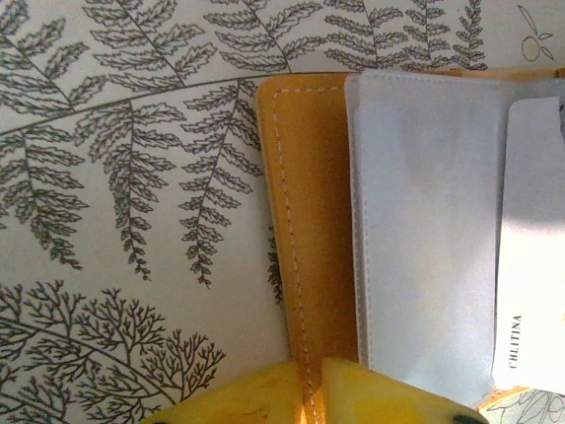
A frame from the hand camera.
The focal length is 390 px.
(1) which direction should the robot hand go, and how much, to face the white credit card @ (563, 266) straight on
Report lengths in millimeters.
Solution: right: 69 and up: 19
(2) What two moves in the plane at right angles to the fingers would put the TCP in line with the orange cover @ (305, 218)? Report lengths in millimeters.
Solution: left: 2 and up: 37
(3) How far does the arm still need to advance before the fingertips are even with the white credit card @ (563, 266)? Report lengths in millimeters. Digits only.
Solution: 20
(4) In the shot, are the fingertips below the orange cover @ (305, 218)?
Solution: yes
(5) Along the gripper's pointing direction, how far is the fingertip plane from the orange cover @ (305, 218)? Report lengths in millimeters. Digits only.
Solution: 12
